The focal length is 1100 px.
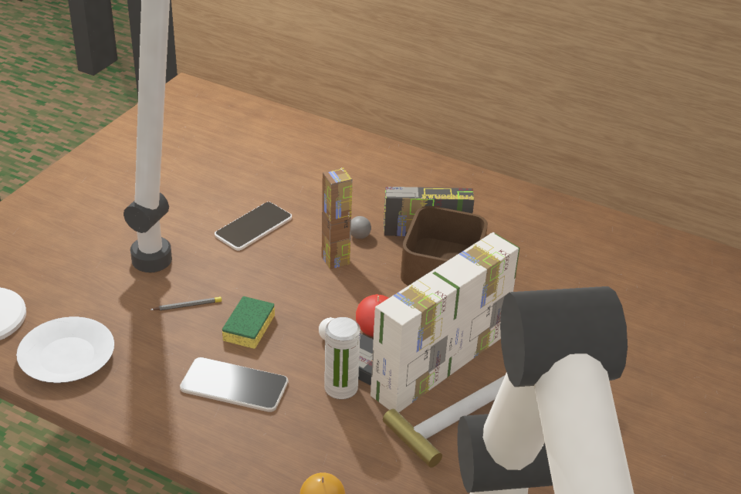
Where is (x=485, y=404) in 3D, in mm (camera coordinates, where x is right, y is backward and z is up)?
(181, -1725, -247)

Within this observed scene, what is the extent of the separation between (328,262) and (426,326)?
0.38m

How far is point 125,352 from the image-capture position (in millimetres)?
1800

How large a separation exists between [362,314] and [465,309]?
0.629ft

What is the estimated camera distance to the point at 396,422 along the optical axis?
1667mm

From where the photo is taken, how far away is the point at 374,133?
235.0cm

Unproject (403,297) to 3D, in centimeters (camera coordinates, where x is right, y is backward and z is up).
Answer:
(4.9, -164.4, -7.6)

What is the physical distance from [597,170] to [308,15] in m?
0.67

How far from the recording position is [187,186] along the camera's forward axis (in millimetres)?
2174

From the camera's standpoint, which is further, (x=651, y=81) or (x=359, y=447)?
(x=651, y=81)

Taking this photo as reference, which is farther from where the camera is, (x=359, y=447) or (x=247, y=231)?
(x=247, y=231)

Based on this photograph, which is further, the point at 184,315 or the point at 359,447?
the point at 184,315

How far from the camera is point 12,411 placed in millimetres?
2722

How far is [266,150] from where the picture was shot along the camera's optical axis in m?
2.29

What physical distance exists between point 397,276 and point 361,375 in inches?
10.76

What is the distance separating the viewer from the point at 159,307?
187.8 cm

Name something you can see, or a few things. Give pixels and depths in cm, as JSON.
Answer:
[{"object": "can", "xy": [342, 357], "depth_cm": 167.3}, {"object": "pencil", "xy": [187, 303], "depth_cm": 188.8}]

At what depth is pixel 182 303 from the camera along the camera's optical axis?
1887 millimetres
